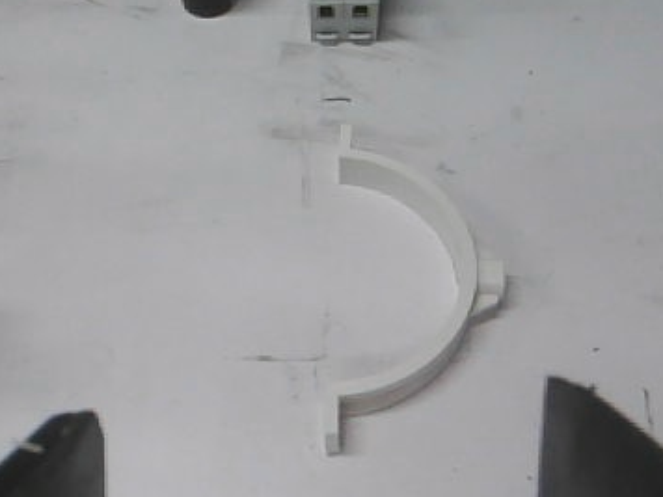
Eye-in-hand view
What margin of depth does pixel (371, 261) have over pixel (47, 468)? Tell me briefly. -> Pixel (371, 261) is farther by 12.2 inches.
Check which of pixel (542, 17) and pixel (43, 393) is farther from the camera. Tell me briefly. -> The farther one is pixel (542, 17).
need distance pixel (371, 261) to pixel (542, 17)
Tell me briefly. -> roughly 7.0 inches
i need the depth for pixel (224, 483)
Tell me briefly. -> Estimated at 13.8 inches.
From this vantage point, how far off is pixel (159, 123)? Tell me briefly. -> About 17.7 inches.
